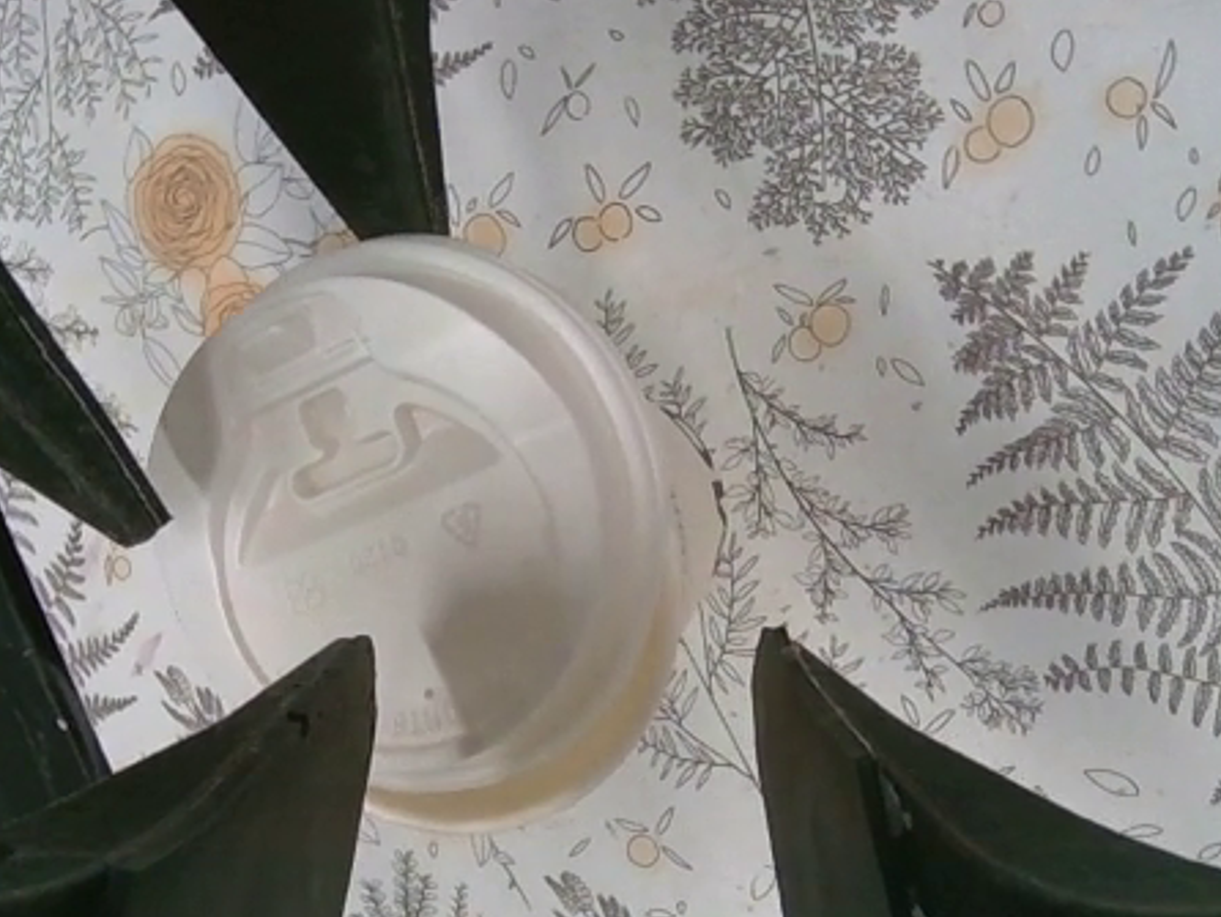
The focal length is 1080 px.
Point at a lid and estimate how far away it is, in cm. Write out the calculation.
Position in the image: (403, 455)
Opposite edges: (247, 313), (587, 724)
Size in the image = √((587 - 247)² + (724 - 313)²) = 533 px
Real size ≈ 8.1 cm
Depth = focal length · real size / size in the image = 1080 · 8.1 / 533 = 16.4 cm
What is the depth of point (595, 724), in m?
0.17
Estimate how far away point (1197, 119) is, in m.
0.23
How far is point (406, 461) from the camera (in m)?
0.16
